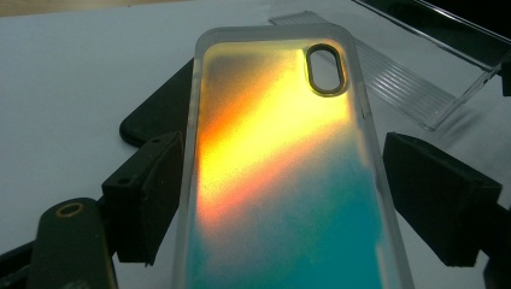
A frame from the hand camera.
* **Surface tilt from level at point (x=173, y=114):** 1 deg
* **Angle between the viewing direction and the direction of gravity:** 43 deg
